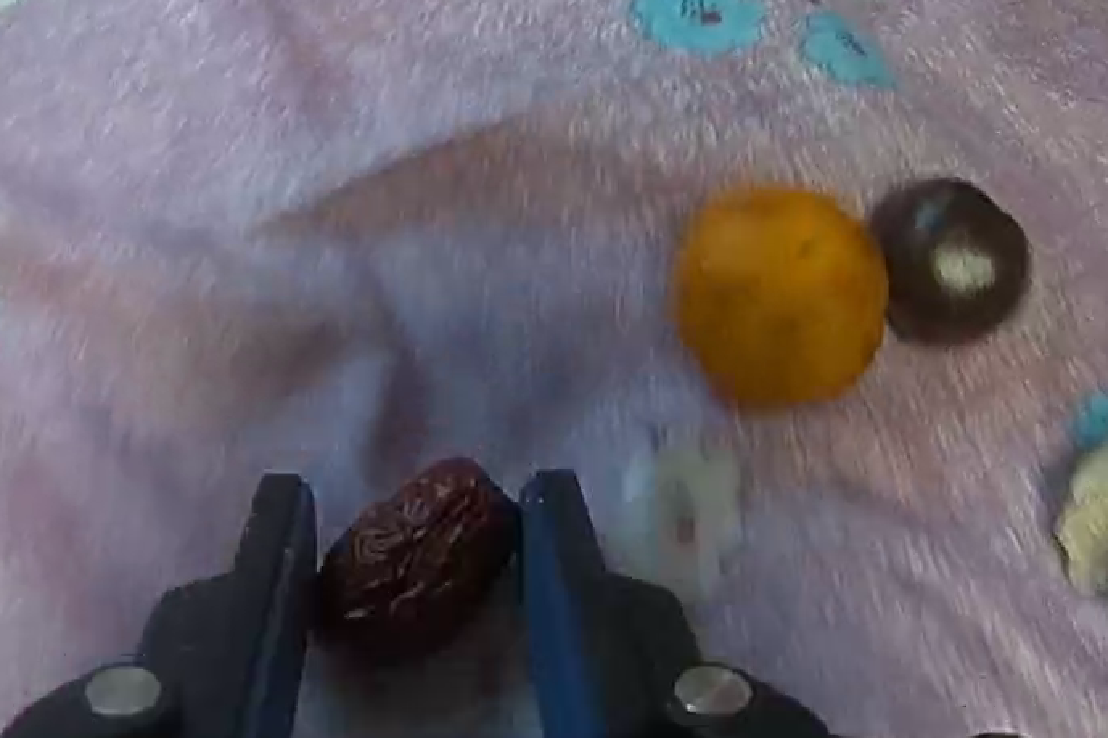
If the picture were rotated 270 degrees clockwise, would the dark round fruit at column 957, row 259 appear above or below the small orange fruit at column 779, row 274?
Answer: above
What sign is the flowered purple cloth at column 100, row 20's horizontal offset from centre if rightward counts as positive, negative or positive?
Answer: negative
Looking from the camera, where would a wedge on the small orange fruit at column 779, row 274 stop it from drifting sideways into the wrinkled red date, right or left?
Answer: left
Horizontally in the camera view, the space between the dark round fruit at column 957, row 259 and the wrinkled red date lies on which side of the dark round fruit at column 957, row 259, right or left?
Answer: left
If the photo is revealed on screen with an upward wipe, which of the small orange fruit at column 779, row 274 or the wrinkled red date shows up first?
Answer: the wrinkled red date
